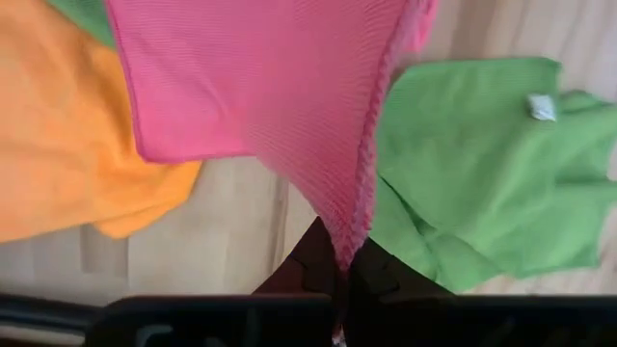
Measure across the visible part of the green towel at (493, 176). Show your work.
True size ≈ 19.3 cm
Opposite edges: (493, 60), (493, 276)
Size in pixels = 276 − 60 = 216 px
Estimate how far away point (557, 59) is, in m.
0.246
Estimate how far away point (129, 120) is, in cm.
25.1
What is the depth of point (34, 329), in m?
0.298
